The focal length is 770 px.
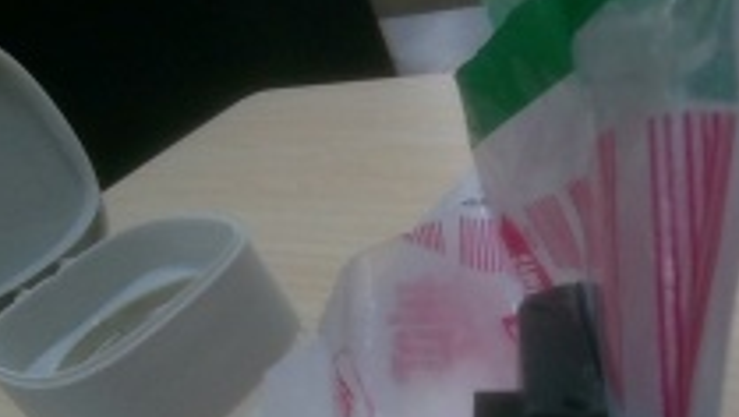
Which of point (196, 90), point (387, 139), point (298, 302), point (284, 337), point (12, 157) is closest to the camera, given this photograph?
point (284, 337)

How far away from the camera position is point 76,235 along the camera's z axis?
280 mm

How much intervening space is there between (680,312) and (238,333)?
18.2 cm

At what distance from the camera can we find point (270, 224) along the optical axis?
0.510 meters

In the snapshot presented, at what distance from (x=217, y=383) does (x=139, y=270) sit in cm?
6.0

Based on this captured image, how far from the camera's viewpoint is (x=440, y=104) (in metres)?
0.576

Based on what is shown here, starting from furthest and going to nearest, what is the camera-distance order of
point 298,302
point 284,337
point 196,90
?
point 196,90
point 298,302
point 284,337

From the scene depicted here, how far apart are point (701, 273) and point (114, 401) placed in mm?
185

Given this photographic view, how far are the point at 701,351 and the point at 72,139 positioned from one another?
25.9 cm

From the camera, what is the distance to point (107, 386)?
212 millimetres

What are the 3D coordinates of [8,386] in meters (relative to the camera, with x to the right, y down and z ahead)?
(-0.096, 0.049, 0.224)

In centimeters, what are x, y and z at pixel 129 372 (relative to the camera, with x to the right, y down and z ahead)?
(-6.2, 4.4, 21.2)

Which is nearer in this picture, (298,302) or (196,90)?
(298,302)

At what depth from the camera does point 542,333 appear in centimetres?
8.9

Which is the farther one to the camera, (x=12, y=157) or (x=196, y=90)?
(x=196, y=90)

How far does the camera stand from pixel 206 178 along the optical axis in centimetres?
63.0

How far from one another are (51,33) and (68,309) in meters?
1.248

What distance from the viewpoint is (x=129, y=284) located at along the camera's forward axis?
0.268 meters

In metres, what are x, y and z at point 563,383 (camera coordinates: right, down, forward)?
(0.021, 0.019, 0.079)

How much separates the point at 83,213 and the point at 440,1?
1915mm

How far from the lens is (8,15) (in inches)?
53.66

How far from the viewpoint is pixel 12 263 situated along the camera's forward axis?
10.70 inches
